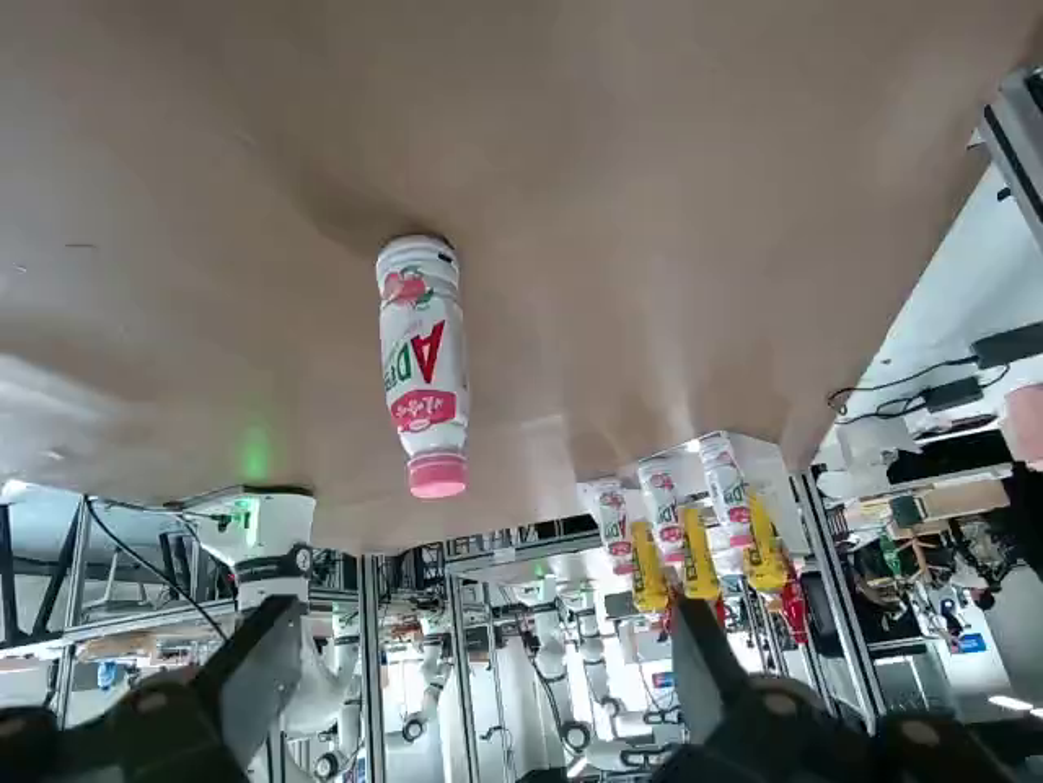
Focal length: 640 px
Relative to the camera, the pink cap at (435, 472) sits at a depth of 44 centimetres.
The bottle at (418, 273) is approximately 6 centimetres in width.
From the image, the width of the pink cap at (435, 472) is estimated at 4 centimetres.
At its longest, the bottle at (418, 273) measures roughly 20 centimetres.
